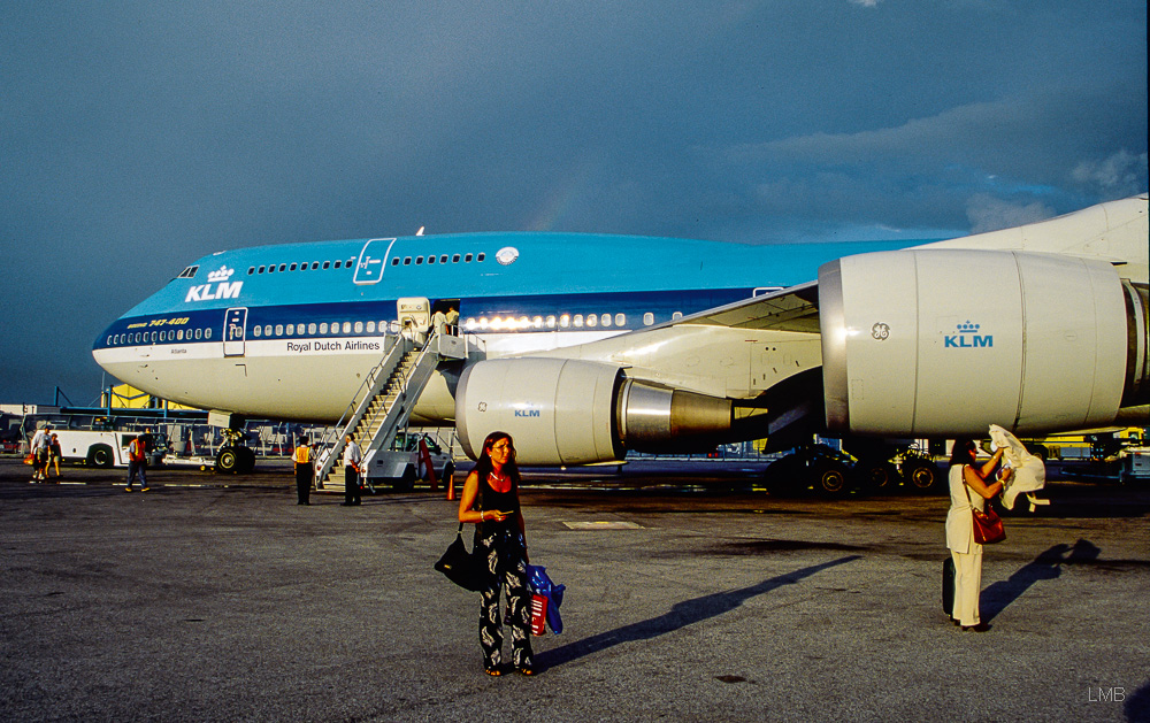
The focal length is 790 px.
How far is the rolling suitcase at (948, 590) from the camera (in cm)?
526.2
